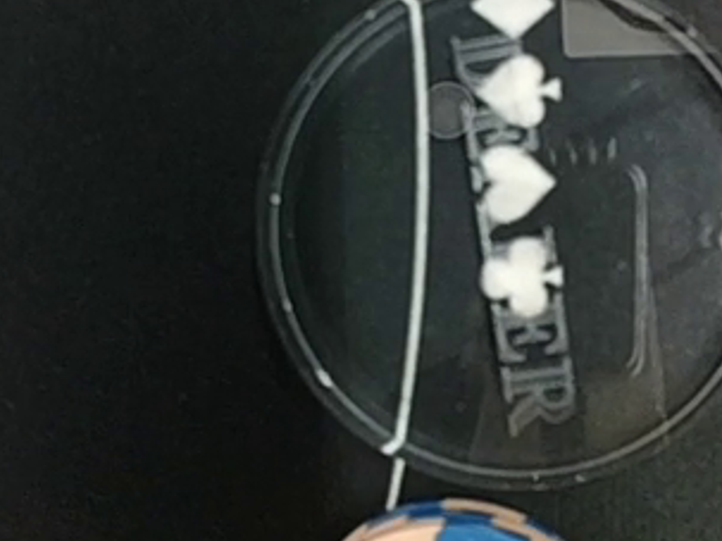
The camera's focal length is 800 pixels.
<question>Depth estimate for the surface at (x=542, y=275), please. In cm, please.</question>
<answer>~9.1 cm</answer>
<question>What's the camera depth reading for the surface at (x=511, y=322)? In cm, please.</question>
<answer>~9.2 cm</answer>
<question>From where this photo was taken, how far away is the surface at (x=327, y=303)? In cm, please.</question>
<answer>~9.8 cm</answer>
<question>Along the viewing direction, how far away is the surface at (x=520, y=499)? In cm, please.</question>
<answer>~9.6 cm</answer>
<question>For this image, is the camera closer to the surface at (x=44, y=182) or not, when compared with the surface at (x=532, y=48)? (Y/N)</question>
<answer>N</answer>
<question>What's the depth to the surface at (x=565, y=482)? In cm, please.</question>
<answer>~9.1 cm</answer>
